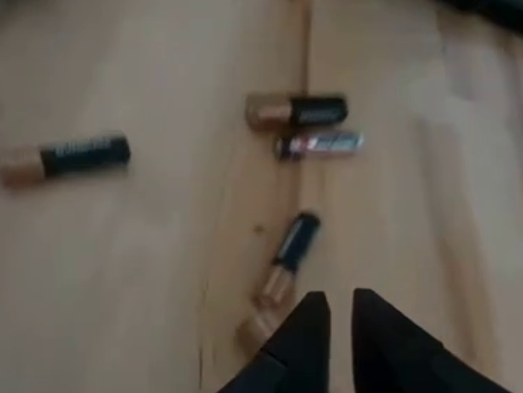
which direction should the robot hand go, and how much, to face the black-and-copper Duracell battery at 30,165 straight on
Roughly is fine.
Answer:
4 inches to the left; 1 inch up
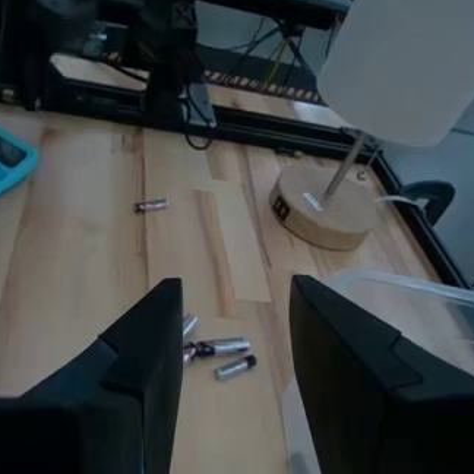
which direction should the robot hand go, and how much, to face the black-and-silver battery at 237,366 straight on
Roughly is fine.
Answer:
2 inches to the right; 9 inches down
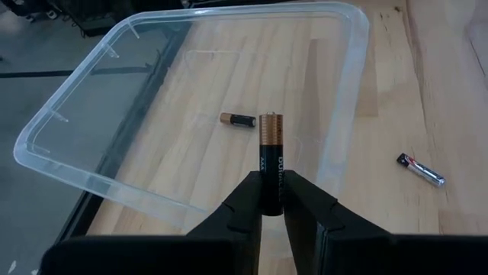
which direction should the robot hand go, and how much, to face the Duracell battery at 270,119 straight on
Roughly is fine.
Answer:
0 inches to the right; 1 inch up
